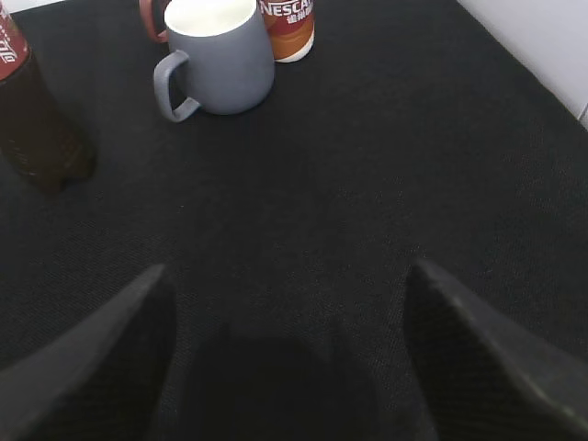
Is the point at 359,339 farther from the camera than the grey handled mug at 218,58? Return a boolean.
False
